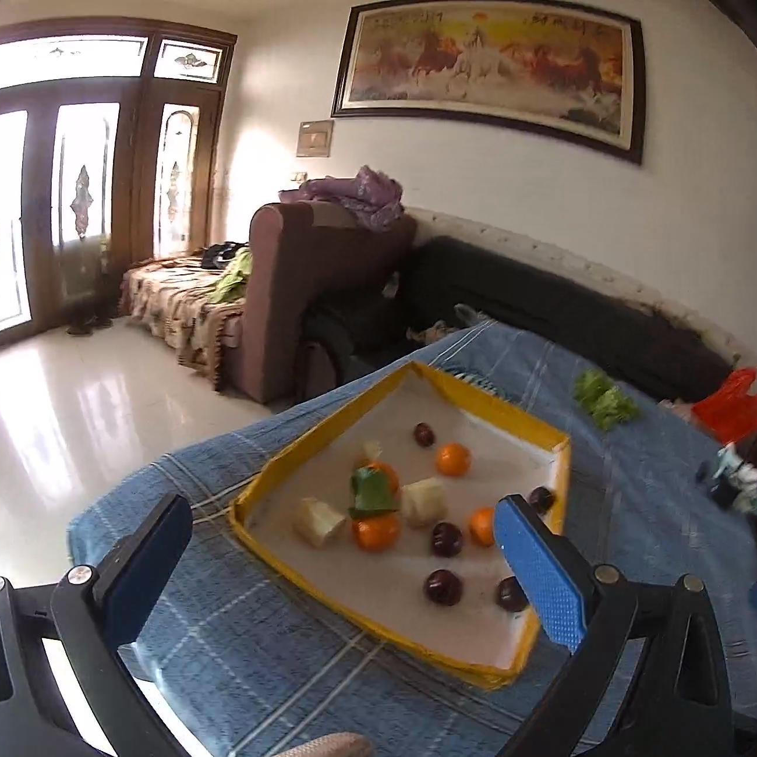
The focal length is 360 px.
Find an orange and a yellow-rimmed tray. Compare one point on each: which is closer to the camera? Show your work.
Orange: at (379, 532), depth ≈ 24.6 cm
Yellow-rimmed tray: at (483, 642), depth ≈ 19.3 cm
Compare the depths: 19.3 < 24.6
Closer to the camera: yellow-rimmed tray
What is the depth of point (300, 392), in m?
1.676
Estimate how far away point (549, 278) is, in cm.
139.5
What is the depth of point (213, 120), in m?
2.399
